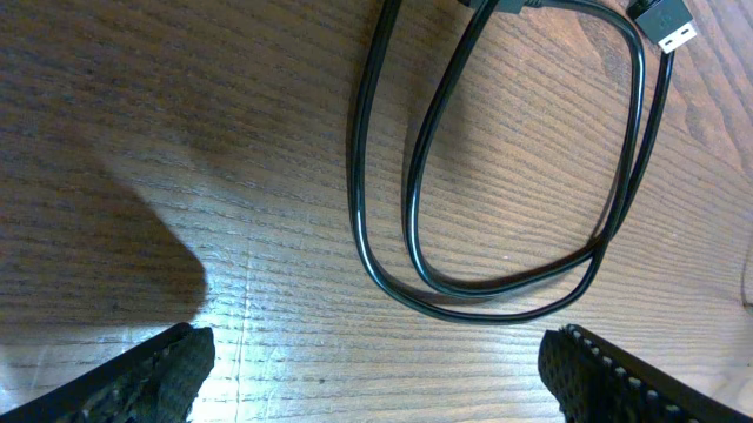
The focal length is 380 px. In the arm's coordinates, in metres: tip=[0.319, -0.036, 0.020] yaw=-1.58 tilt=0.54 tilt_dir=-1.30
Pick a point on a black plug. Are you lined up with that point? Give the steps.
Black plug: at (662, 17)
Going straight down, the gripper lands at: (325, 289)
Offset right in the image ~ 0.144 m
Offset up in the image ~ 0.090 m
Image right, in the arm's axes = (cos(yaw), sin(yaw)) = (cos(-1.58), sin(-1.58)) = (-0.009, -1.000)
Image up, in the arm's axes = (-sin(yaw), cos(yaw)) = (1.000, -0.009)
Move = offset right * image right + offset up * image up = 0.144 * (-0.009, -1.000) + 0.090 * (1.000, -0.009) = (0.089, -0.145) m
Goal = tip + move = (0.319, -0.036) + (0.089, -0.145) = (0.408, -0.181) m
Length of the move = sqrt(0.089**2 + (-0.145)**2) = 0.170 m
Lined up (within 0.02 m)? 0.170 >= 0.02, so no
